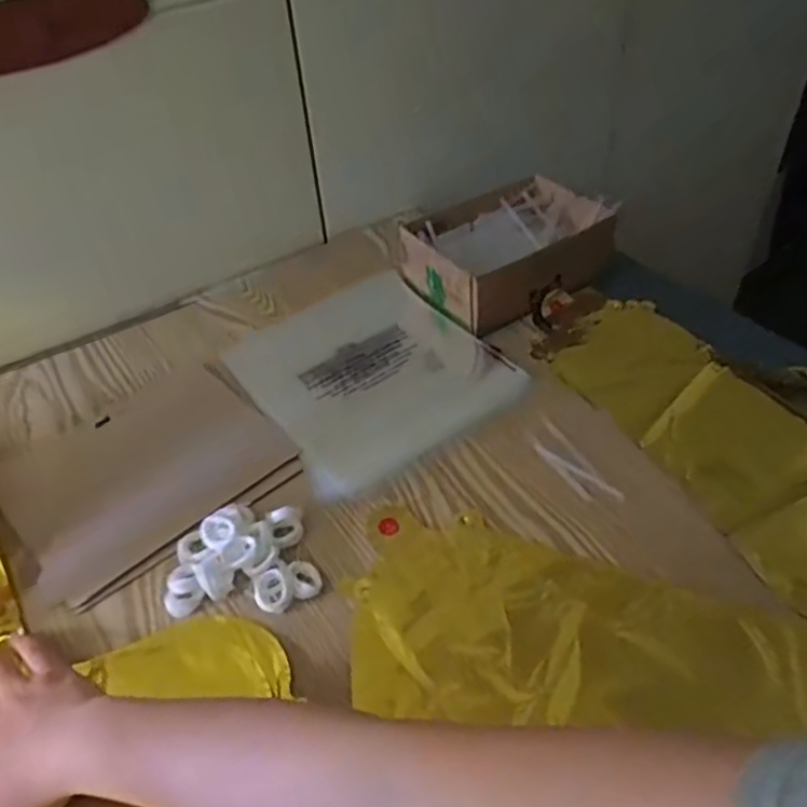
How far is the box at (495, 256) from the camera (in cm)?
71.6
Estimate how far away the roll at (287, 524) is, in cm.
51.5
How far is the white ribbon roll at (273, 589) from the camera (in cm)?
47.8
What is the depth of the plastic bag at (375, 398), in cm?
63.5
